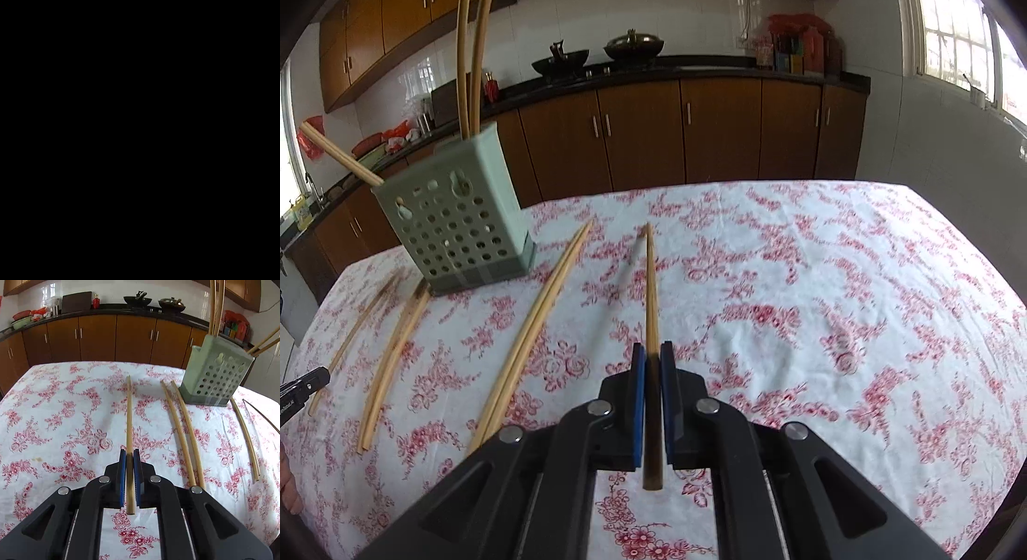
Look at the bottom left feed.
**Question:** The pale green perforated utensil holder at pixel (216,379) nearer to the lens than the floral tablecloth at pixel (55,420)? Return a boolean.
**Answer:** False

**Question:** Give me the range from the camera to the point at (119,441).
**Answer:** 172 millimeters.

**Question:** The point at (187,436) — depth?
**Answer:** 193 millimeters.

